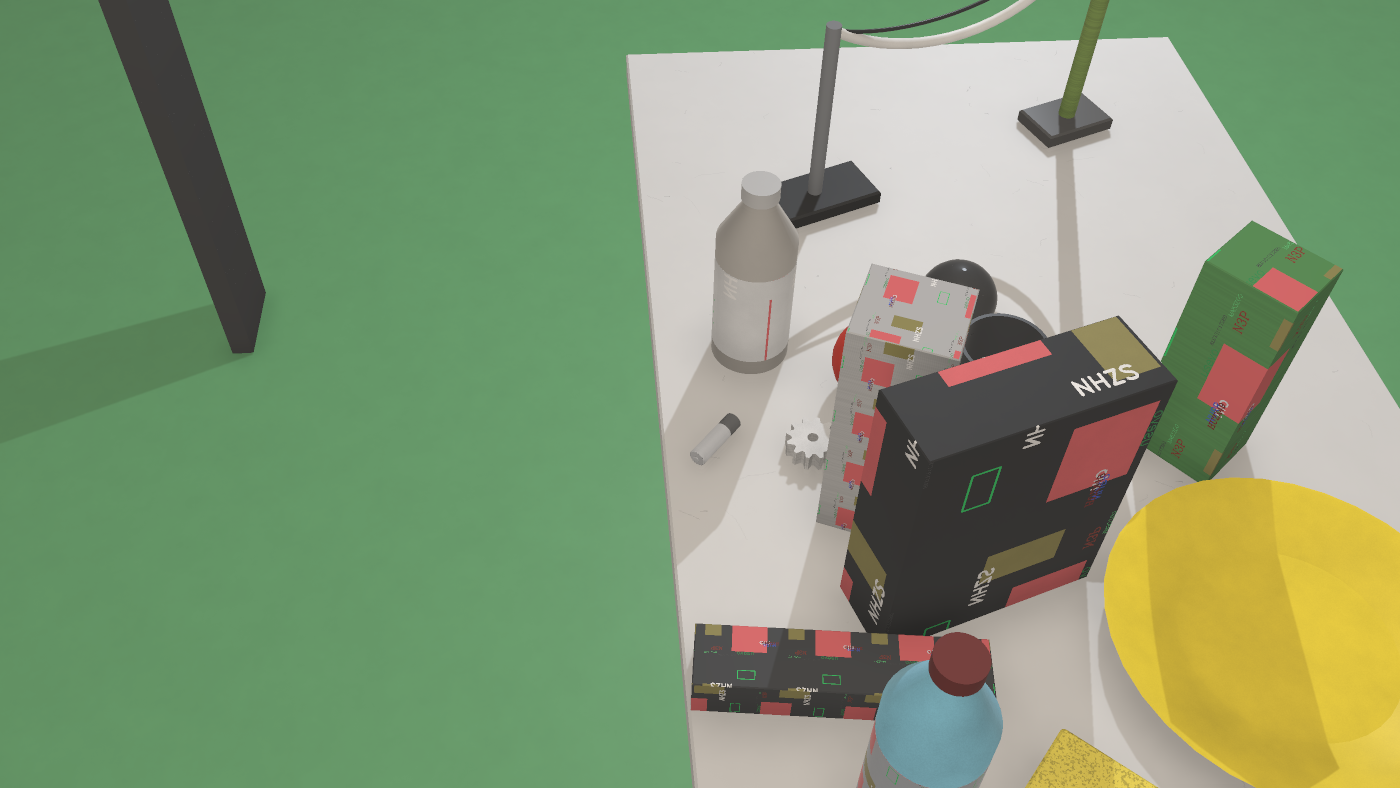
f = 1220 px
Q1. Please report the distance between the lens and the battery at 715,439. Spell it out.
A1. ninety-six centimetres

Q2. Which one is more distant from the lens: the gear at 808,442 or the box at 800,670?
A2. the gear

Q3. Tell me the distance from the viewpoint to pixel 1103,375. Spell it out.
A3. seventy-four centimetres

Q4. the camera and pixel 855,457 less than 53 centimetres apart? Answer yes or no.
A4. no

